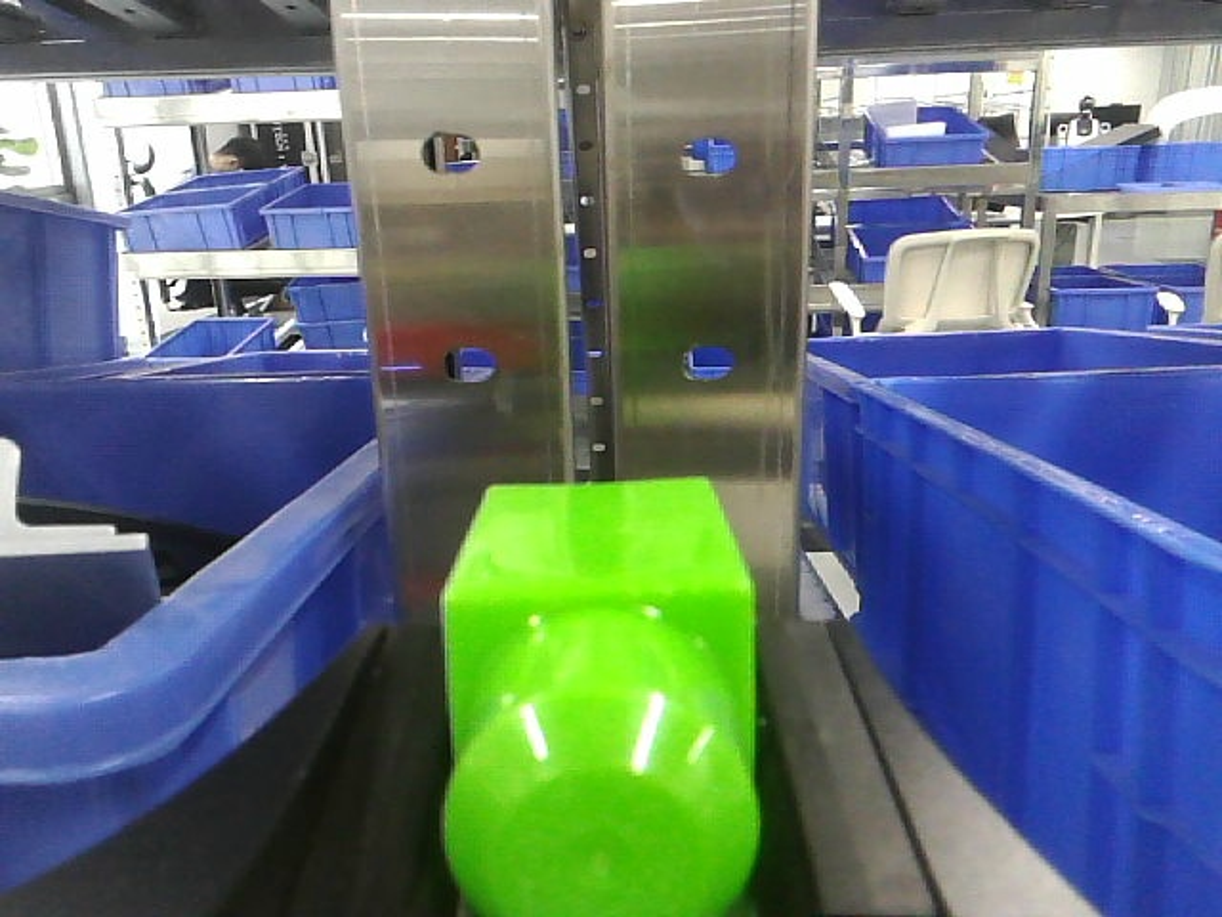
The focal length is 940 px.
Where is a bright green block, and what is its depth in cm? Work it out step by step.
Pixel: (594, 575)
Endpoints: (448, 699), (757, 696)
Apparent span = √((757 - 448)² + (699 - 696)²) = 309 px
Physical span ≈ 3.0 cm
Depth = focal length · physical span / apparent span = 940 · 3.0 / 309 = 9.1 cm
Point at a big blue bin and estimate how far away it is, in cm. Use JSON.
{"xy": [1030, 575], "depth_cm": 31.9}
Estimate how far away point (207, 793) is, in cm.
7.6
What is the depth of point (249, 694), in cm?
18.5
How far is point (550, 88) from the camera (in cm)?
18.7
